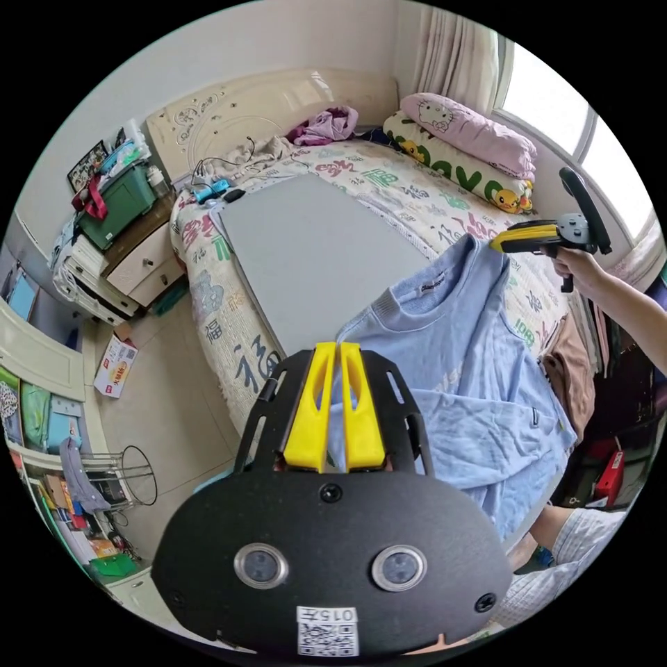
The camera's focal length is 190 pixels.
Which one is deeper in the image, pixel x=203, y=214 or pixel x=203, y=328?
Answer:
pixel x=203, y=214
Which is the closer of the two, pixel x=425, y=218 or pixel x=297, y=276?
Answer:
pixel x=297, y=276
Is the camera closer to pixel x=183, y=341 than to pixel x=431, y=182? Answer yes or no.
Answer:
no
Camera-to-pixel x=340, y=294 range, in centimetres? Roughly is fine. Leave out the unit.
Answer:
49
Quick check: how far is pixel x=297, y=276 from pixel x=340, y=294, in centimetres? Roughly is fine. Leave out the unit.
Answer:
13
